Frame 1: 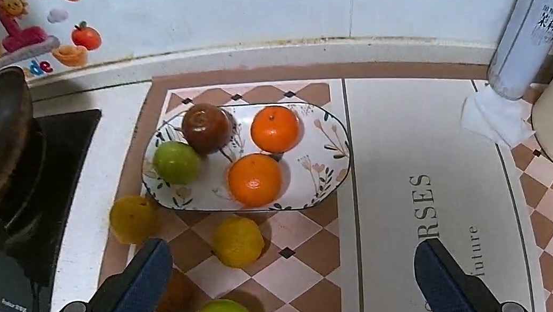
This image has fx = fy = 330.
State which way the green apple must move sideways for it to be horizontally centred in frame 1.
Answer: right
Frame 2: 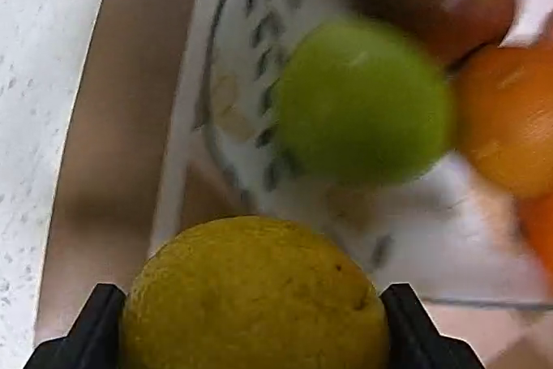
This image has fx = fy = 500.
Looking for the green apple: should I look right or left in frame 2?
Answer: right
